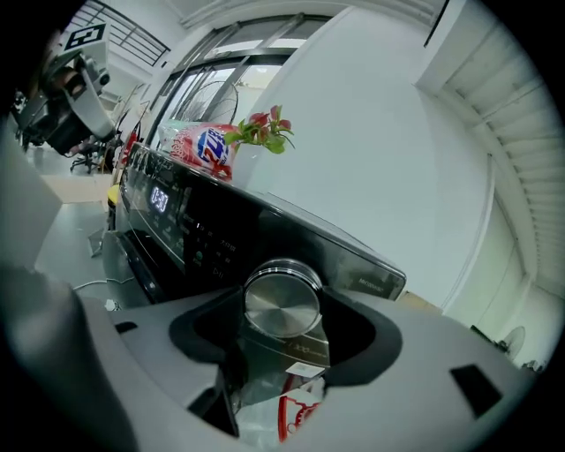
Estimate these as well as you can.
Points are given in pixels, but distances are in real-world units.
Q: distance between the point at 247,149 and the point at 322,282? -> About 0.212 m, straight-line.
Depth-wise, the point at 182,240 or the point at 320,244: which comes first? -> It's the point at 320,244.
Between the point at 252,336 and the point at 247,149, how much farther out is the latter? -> Roughly 0.081 m farther from the camera.
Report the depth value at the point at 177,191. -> Roughly 0.124 m from the viewpoint.
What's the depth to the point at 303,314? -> 0.087 m, roughly.
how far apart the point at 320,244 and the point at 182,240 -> I'd say 0.138 m.
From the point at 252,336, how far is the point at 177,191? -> Approximately 0.177 m.
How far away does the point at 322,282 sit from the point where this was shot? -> 0.103 m or so.
